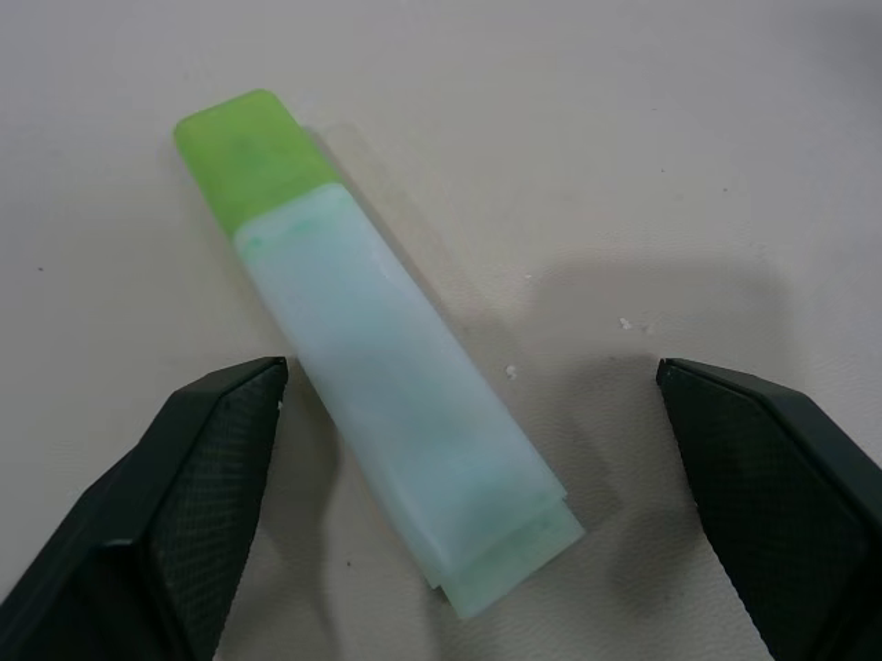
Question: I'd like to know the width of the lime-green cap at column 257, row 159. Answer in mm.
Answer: 24 mm

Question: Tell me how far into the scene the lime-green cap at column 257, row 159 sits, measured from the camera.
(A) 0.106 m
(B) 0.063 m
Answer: (A)

